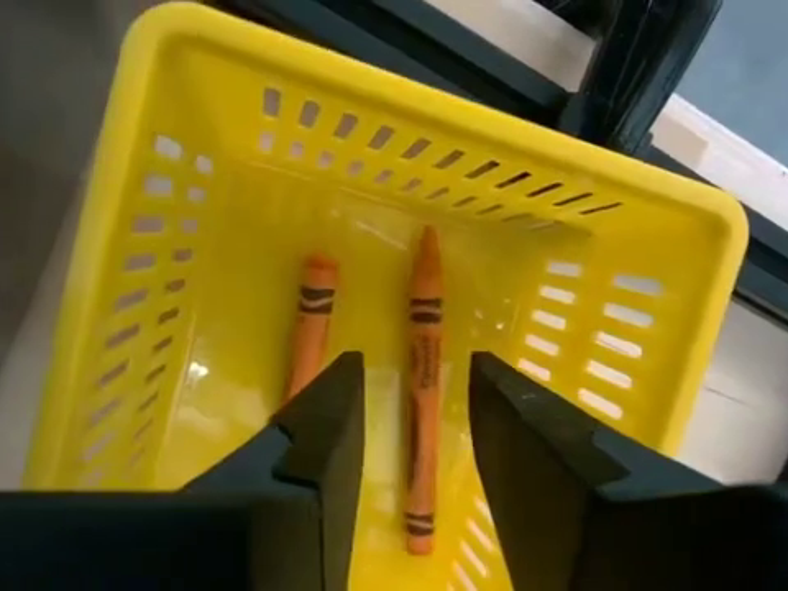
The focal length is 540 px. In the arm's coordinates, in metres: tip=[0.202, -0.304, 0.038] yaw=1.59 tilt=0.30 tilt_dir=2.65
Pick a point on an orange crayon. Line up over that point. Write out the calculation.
Orange crayon: pixel (426, 281)
Spot straight below the gripper: (394, 343)
Offset right in the picture ≈ 0.007 m
Offset up in the picture ≈ 0.018 m
Picture right, in the arm's axes = (cos(yaw), sin(yaw)) = (cos(1.59), sin(1.59)) = (-0.019, 1.000)
Picture up, in the arm's axes = (-sin(yaw), cos(yaw)) = (-1.000, -0.019)
Move = offset right · picture right + offset up · picture up = 0.007 · (-0.019, 1.000) + 0.018 · (-1.000, -0.019) = (-0.018, 0.007) m
Goal = tip + move = (0.202, -0.304) + (-0.018, 0.007) = (0.184, -0.297) m
Distance to move = √((-0.018)² + 0.007²) = 0.019 m
Lined up before the move (within 0.02 m)? 0.019 < 0.02, so yes
